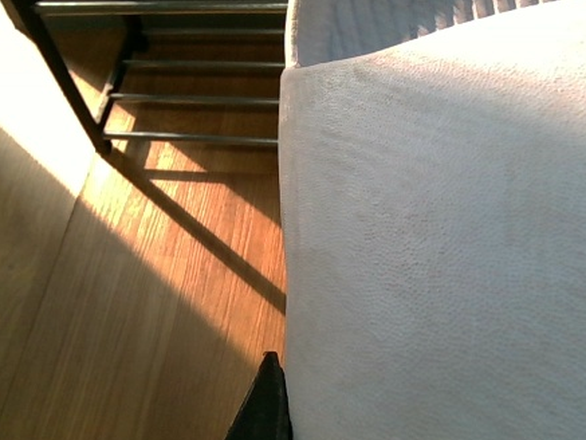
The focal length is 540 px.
> How far back from the lens is the surface at 421,423? A rough figure will do.
0.07 m
> From where this photo was taken, how far away is the surface at 86,209? A rough figure will do.
0.62 m
> Hey, which is nearer the camera, the surface at 78,287 or the surface at 542,303?
the surface at 542,303
